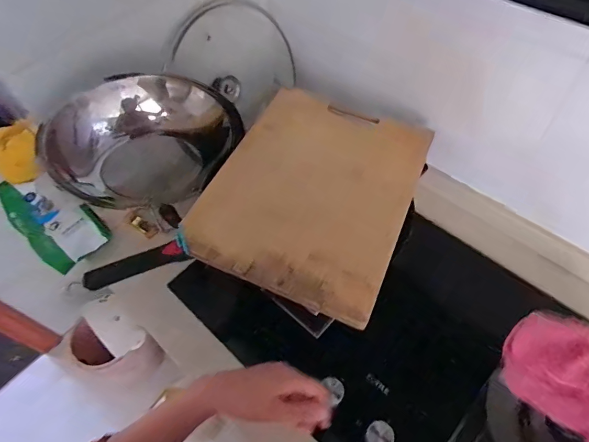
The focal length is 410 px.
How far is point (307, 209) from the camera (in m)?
0.638
